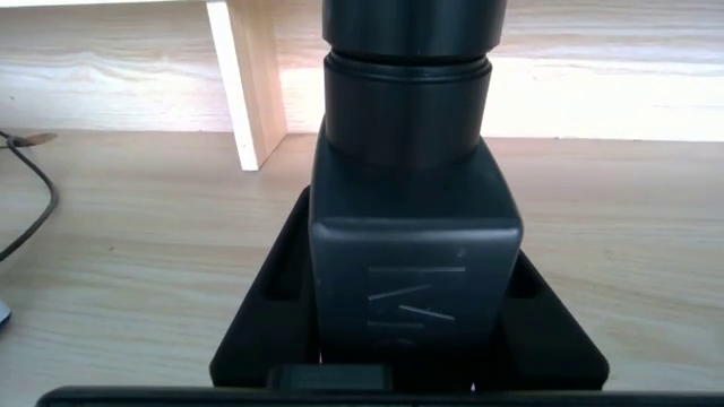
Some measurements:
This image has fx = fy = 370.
Q1. Distance between point (690, 22) and the dark grey squarish bottle at (413, 226) please
Reply in plain English.
A1. From point (690, 22) to the dark grey squarish bottle at (413, 226) it is 0.422 m.

Q2. the depth at the dark grey squarish bottle at (413, 226)? Reply in plain English.
A2. The distance from the camera to the dark grey squarish bottle at (413, 226) is 0.061 m.

Q3. From where this photo was taken, how far away is point (572, 223)? Reply in plain English.
A3. Relative to the camera, point (572, 223) sits at a depth of 0.277 m.

Q4. How far is point (209, 254) to point (556, 165)? Reply in plain English.
A4. The actual distance between point (209, 254) and point (556, 165) is close to 0.315 m.

Q5. Depth difference? point (556, 165) vs. point (449, 57). Reply in plain English.
A5. In this image, point (556, 165) is behind point (449, 57) by roughly 0.290 m.

